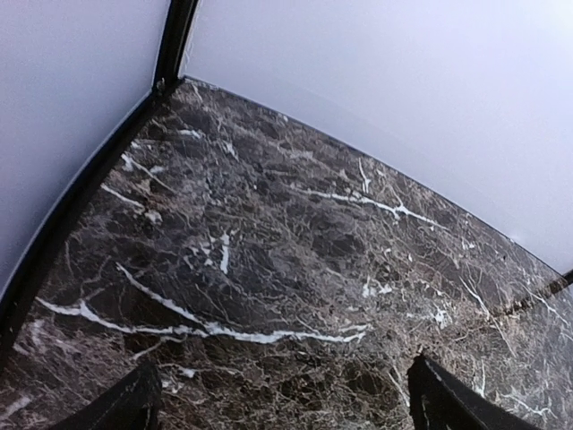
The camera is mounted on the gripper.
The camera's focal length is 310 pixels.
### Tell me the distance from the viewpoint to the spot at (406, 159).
roughly 19.2 inches

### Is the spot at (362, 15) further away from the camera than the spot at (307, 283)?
yes

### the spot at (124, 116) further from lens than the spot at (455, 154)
no

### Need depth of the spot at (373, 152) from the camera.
roughly 19.3 inches

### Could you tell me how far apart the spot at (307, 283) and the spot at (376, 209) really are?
roughly 6.5 inches

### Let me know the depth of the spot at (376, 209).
roughly 15.4 inches

